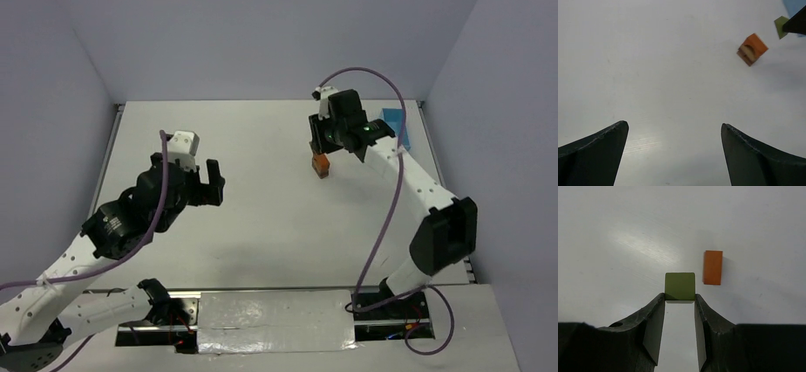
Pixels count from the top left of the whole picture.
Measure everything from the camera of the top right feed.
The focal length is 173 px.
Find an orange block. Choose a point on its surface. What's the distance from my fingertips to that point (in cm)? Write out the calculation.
Where the fingertips would meet: pixel (673, 126), depth ≈ 14.9 cm
Orange block: pixel (752, 49), depth ≈ 47.2 cm
Ahead = object depth − fingertip depth = 47.2 − 14.9 = 32.3 cm
Right of the fingertips ≈ 20.5 cm
Down from the fingertips ≈ -17.5 cm
Straight-line distance = √(ahead² + right² + down²) = √(32.3² + 20.5² + (-17.5)²) = 42.1 cm
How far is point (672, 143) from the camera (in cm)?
43.3
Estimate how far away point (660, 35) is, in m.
0.519
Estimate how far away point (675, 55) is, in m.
0.506
